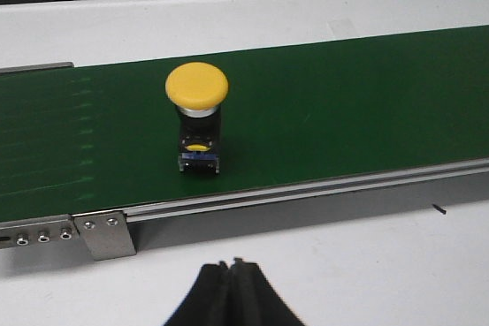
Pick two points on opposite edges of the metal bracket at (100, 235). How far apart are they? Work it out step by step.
Physical size ≈ 3.4 cm
Endpoints: (82, 238), (128, 231)
Size in pixels = √((128 − 82)² + (238 − 231)²) = 47 px
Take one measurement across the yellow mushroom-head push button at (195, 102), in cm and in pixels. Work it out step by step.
Physical size ≈ 7.5 cm
Endpoints: (192, 168), (198, 62)
Size in pixels = √((198 − 192)² + (168 − 62)²) = 106 px
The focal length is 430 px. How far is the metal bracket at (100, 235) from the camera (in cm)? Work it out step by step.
Depth = focal length × physical size / size in pixels = 430 × 3.4 / 47 = 31.1 cm
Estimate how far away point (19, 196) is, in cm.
30.5
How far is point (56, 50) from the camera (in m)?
0.491
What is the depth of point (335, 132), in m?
0.346
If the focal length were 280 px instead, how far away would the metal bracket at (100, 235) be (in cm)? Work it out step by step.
Depth = focal length × physical size / size in pixels = 280 × 3.4 / 47 = 20.3 cm
